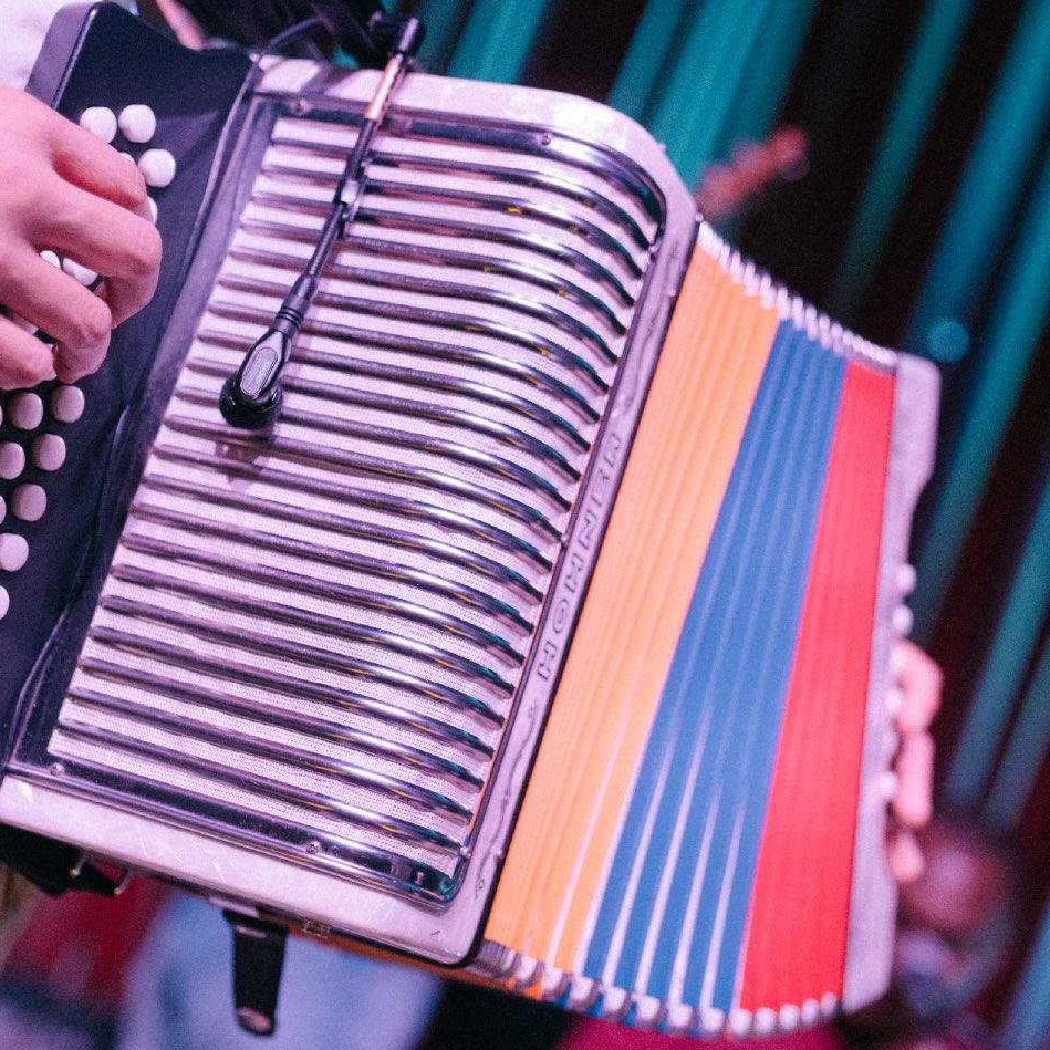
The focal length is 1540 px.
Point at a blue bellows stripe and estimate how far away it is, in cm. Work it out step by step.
Pixel: (725, 698)
Opposite edges: (651, 990), (810, 342)
Apparent size = sqrt((810 - 651)^2 + (990 - 342)^2) = 667 px
Physical size ≈ 27.6 cm
Distance = focal length * physical size / apparent size = 1540 * 27.6 / 667 = 63.7 cm
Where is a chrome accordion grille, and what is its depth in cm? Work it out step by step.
Pixel: (367, 497)
Opposite edges: (229, 838), (506, 136)
Apparent size = sqrt((506 - 229)^2 + (838 - 136)^2) = 755 px
Physical size ≈ 24.9 cm
Distance = focal length * physical size / apparent size = 1540 * 24.9 / 755 = 50.8 cm
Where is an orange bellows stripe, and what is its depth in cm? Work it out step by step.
Pixel: (631, 614)
Opposite edges: (530, 948), (737, 280)
Apparent size = sqrt((737 - 530)^2 + (948 - 280)^2) = 699 px
Physical size ≈ 26.9 cm
Distance = focal length * physical size / apparent size = 1540 * 26.9 / 699 = 59.3 cm
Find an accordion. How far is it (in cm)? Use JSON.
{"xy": [426, 555], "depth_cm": 49.5}
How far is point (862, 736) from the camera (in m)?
0.704
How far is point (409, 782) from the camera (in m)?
0.489
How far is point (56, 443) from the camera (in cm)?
50.9
